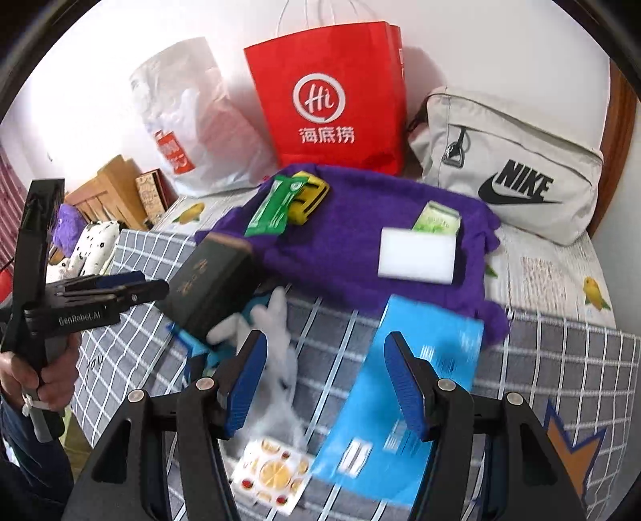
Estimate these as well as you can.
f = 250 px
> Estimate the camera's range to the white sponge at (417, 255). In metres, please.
About 0.237 m from the camera.
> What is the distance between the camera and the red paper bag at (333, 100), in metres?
Looks like 0.300 m.
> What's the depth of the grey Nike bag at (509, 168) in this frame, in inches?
Close to 9.7 in.
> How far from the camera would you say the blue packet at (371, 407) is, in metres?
Roughly 0.148 m.
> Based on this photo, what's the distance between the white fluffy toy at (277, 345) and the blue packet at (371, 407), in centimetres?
About 10.9 cm apart.
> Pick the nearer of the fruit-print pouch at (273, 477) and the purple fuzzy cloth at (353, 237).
Looks like the fruit-print pouch.
